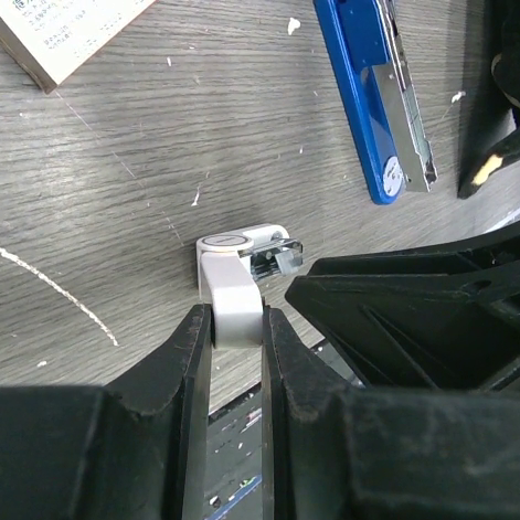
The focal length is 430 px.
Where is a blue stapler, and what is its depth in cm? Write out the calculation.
Pixel: (360, 30)
Endpoints: (343, 104), (412, 86)
Apparent span = √((412 − 343)² + (104 − 86)²) = 71 px
Real span ≈ 4.0 cm
Depth = focal length × real span / apparent span = 430 × 4.0 / 71 = 24.2 cm
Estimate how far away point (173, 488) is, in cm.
6.5
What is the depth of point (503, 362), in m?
0.145
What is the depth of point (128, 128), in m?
0.167
